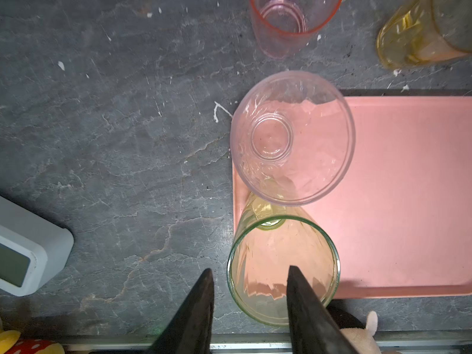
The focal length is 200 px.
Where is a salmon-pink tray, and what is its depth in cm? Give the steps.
Position in the image: (409, 216)
Edge pixels: (411, 97), (411, 296)
Size in the image = 296 - 97 = 199 px
Physical size: about 27.5 cm
Depth = focal length * physical size / size in the image = 200 * 27.5 / 199 = 27.6 cm
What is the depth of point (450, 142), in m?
0.275
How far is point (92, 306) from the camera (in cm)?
30.6
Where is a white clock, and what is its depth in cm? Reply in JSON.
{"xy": [19, 247], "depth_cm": 23.8}
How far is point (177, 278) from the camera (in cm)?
30.1
